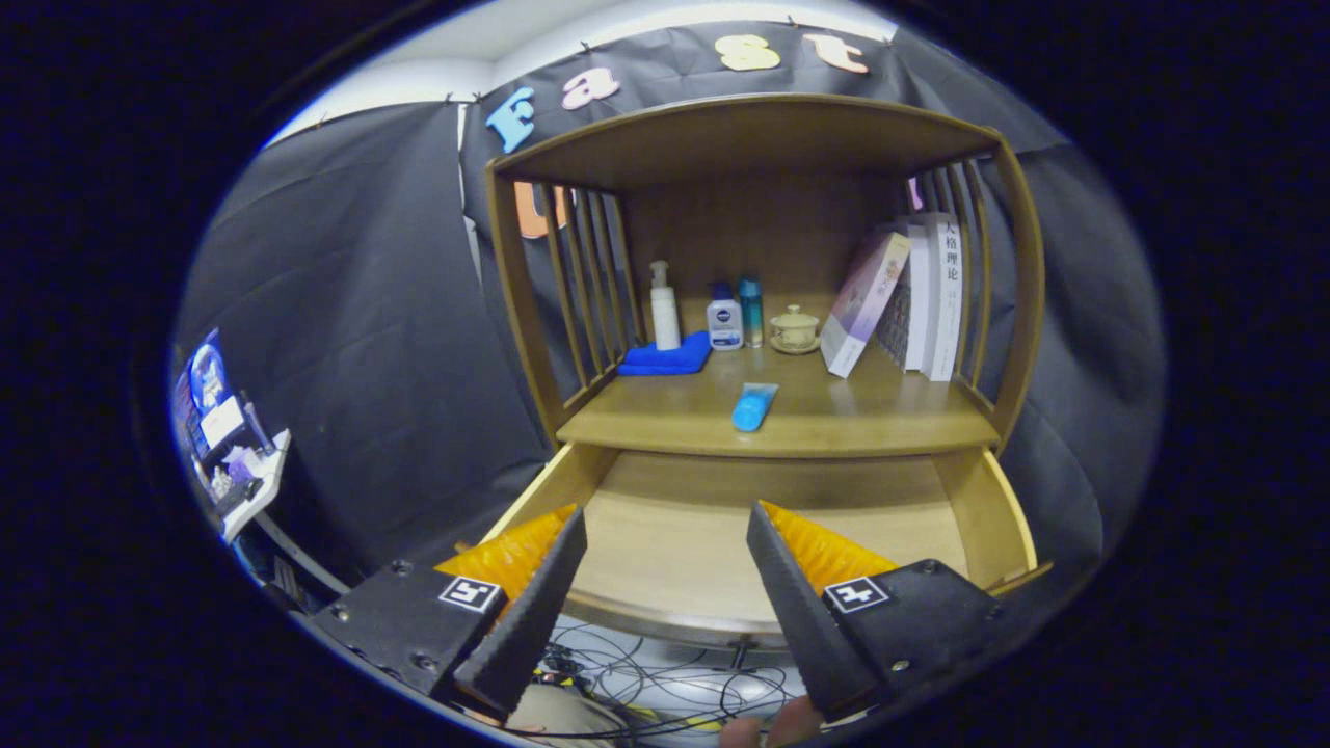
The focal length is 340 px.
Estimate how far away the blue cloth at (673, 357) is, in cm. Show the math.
True size ≈ 16.4 cm
Edges: (618, 372), (710, 348)
Apparent size = √((710 - 618)² + (372 - 348)²) = 95 px
Depth = focal length · true size / apparent size = 340 · 16.4 / 95 = 58.7 cm
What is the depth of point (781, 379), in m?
0.456
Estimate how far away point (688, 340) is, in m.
0.644
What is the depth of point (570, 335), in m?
0.436
